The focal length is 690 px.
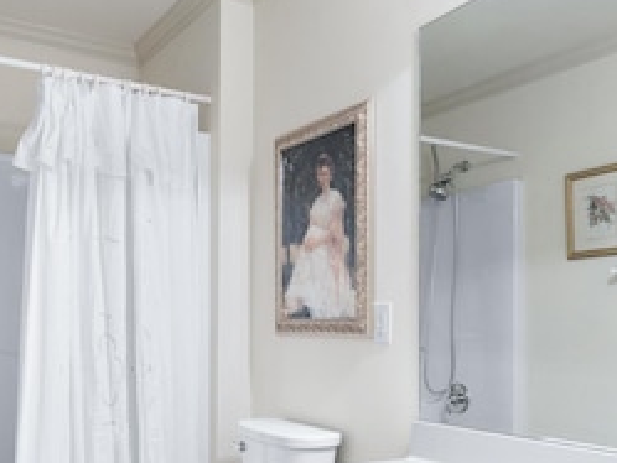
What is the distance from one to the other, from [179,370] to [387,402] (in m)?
0.87

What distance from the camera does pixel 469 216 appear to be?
1.79 m

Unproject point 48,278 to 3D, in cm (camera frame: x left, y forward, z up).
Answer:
(85, 223, -16)

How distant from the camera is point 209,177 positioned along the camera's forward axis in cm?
266

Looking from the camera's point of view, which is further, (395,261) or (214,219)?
(214,219)

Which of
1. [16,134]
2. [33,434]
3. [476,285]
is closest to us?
[476,285]

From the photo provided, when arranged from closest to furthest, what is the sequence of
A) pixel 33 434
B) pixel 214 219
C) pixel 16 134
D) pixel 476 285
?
pixel 476 285 < pixel 33 434 < pixel 214 219 < pixel 16 134

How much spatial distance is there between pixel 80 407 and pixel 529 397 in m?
1.44

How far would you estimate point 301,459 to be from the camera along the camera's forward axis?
2.02 meters

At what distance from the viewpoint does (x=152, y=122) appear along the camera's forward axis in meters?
2.51

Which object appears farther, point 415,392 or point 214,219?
point 214,219

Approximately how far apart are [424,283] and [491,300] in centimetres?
20

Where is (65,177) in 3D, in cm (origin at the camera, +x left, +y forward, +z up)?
(81, 232, 17)

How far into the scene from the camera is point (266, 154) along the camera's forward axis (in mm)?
2594

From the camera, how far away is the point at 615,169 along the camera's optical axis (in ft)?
4.84

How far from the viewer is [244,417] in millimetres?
2565

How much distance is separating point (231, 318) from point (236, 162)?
0.59 meters

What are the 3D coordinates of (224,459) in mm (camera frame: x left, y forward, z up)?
(322, 2514, -870)

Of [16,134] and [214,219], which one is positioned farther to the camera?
[16,134]

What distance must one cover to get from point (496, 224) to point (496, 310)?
21cm

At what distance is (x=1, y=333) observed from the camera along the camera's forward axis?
299cm

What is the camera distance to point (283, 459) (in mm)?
2062

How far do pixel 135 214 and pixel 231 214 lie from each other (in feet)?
1.26
